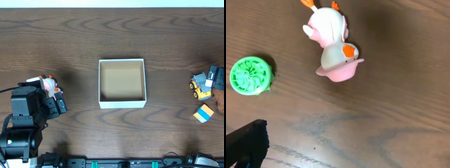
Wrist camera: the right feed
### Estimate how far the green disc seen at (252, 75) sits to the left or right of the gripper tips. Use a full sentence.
Compared with the fingertips, the green disc seen at (252, 75) sits off to the side by 140 mm to the left.

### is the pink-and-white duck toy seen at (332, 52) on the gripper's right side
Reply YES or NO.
NO

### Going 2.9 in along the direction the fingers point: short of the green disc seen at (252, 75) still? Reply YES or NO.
YES

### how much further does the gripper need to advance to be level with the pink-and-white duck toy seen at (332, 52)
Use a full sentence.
In the pointing direction, the distance still to close between the jaws and the pink-and-white duck toy seen at (332, 52) is 162 mm.

